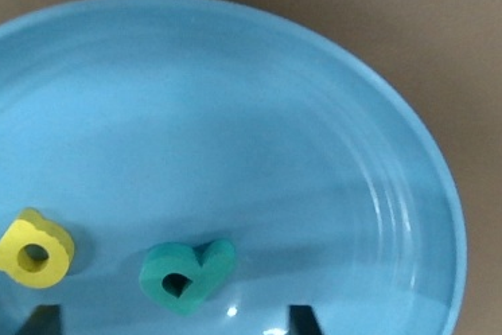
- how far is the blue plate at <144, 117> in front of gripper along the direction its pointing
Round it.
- Around 1 cm
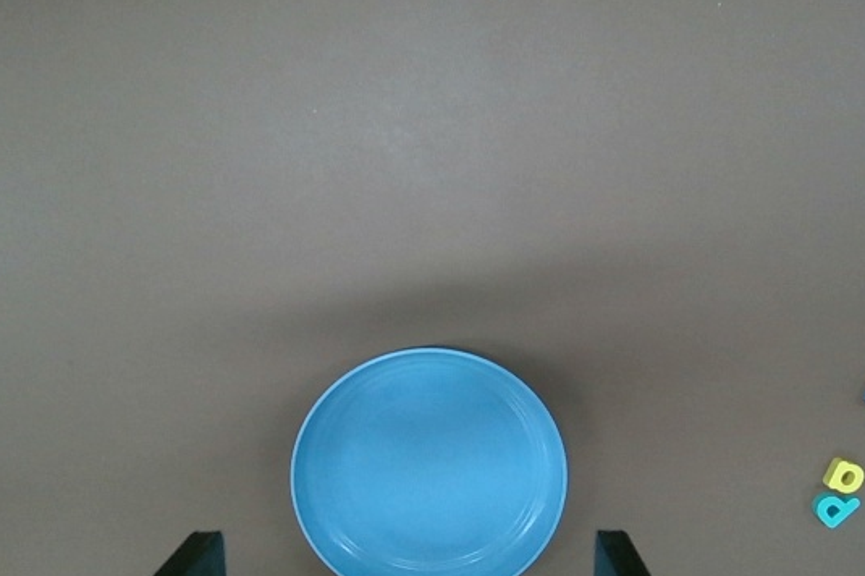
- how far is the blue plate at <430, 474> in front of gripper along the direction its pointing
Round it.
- Around 30 cm
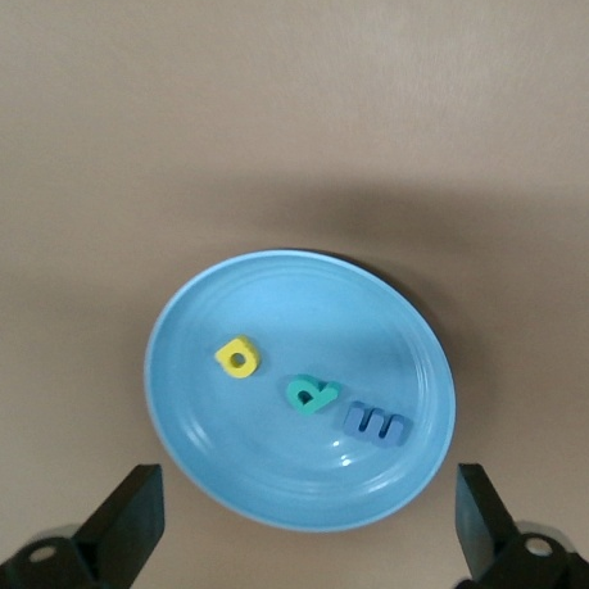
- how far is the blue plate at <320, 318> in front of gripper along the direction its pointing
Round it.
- Around 15 cm
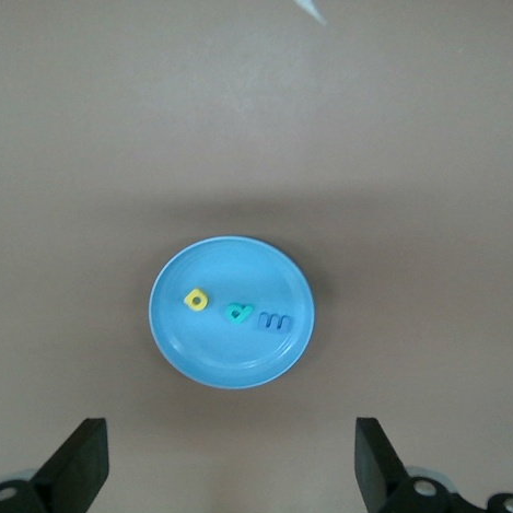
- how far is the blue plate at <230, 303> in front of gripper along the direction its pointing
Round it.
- Around 36 cm
